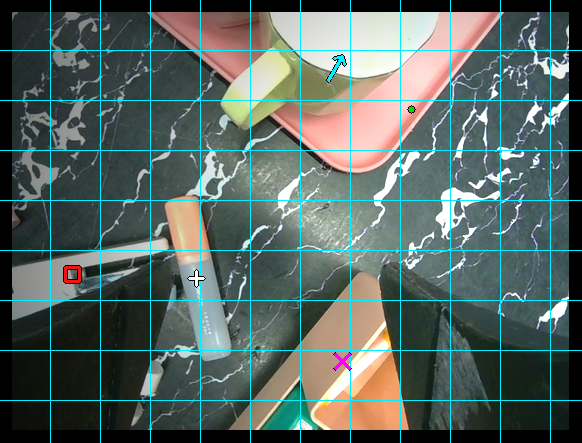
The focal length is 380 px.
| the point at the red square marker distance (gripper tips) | 0.17 metres. |
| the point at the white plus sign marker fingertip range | 0.13 metres. |
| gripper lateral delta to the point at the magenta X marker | Right: 0.04 metres. |
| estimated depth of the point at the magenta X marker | 0.21 metres. |
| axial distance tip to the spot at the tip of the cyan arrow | 0.08 metres. |
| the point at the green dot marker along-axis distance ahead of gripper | 0.16 metres. |
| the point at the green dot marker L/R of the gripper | Right. |
